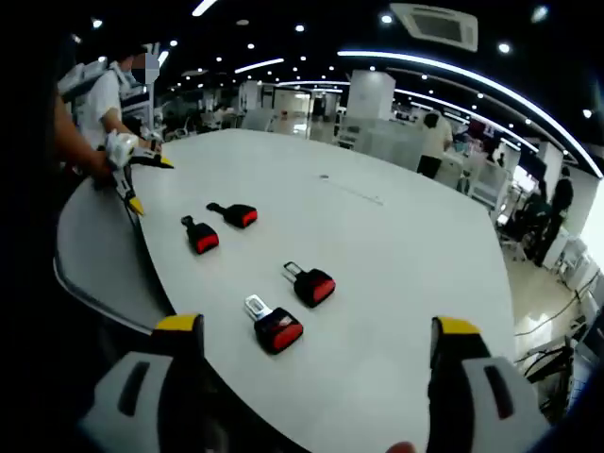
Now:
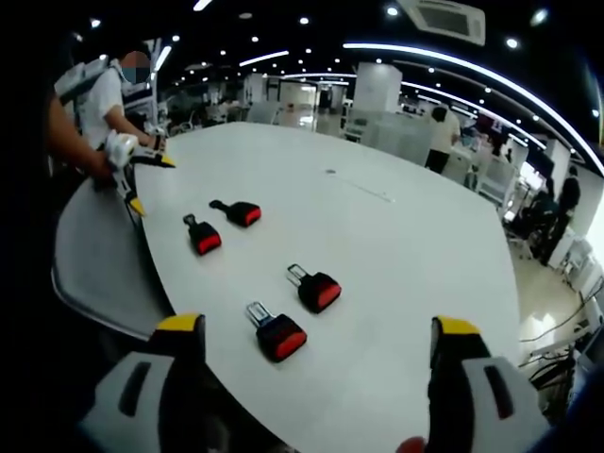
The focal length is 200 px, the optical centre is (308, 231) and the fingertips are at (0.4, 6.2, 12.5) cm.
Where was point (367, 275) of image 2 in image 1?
[361, 273]
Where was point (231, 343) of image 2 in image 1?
[230, 338]
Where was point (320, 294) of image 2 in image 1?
[315, 289]
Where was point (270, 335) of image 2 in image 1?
[267, 328]
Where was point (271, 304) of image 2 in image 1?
[268, 298]
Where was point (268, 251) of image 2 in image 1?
[264, 250]
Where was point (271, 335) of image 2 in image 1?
[268, 328]
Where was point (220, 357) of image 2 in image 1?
[218, 351]
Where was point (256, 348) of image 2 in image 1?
[254, 341]
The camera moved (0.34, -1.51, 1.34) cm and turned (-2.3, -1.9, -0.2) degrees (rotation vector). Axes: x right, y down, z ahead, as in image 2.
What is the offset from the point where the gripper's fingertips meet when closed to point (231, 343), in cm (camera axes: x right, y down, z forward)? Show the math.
In image 1: (230, 338)
Lens distortion: too large to triangulate
Estimated depth ≈ 21.3 cm
Right of the camera ≈ -9.9 cm
Down from the camera ≈ 14.4 cm
Offset = (right, down, depth) - fingertips = (-9.9, 14.4, 21.3) - (0.4, 6.2, 12.5) = (-10.3, 8.2, 8.8) cm
Would closing now pinch that exact spot? no
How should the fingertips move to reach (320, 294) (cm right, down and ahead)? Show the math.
In image 1: (315, 289)
Lens distortion: too large to triangulate
Estimated depth ≈ 26.0 cm
Right of the camera ≈ 1.6 cm
Down from the camera ≈ 8.6 cm
Offset = (right, down, depth) - fingertips = (1.6, 8.6, 26.0) - (0.4, 6.2, 12.5) = (1.2, 2.4, 13.5) cm
Would closing now pinch that exact spot? no
